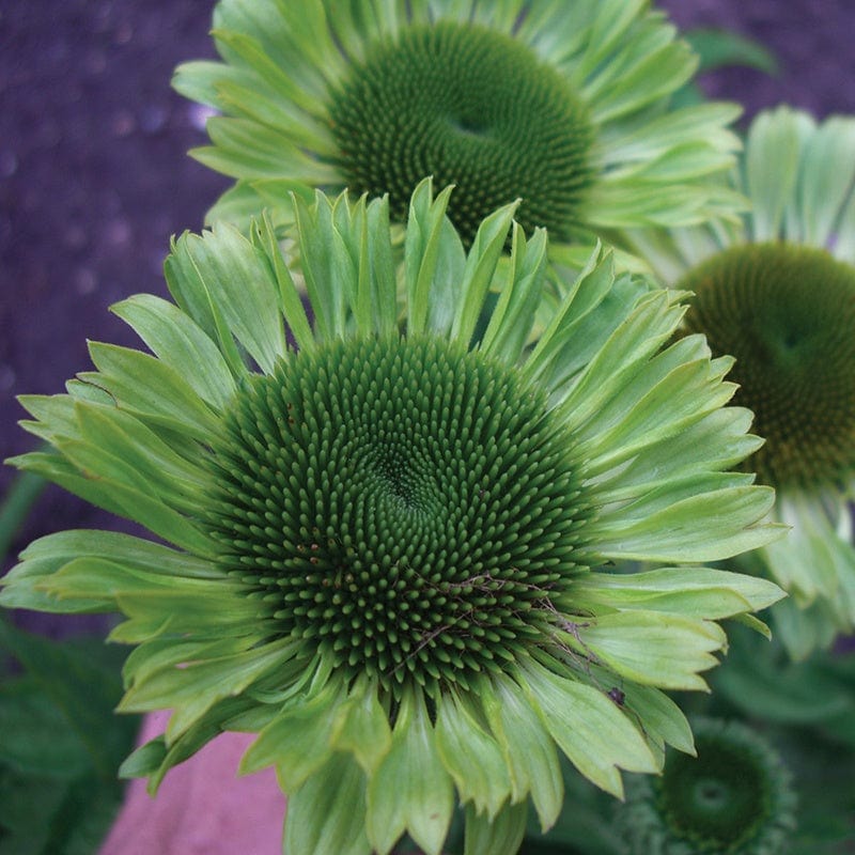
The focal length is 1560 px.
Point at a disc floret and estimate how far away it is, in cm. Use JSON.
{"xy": [398, 509], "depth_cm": 17.2}
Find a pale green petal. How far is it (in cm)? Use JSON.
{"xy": [677, 592], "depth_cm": 16.1}
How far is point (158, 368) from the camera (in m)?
0.165
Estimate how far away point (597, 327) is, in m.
0.180
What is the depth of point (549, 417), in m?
0.184
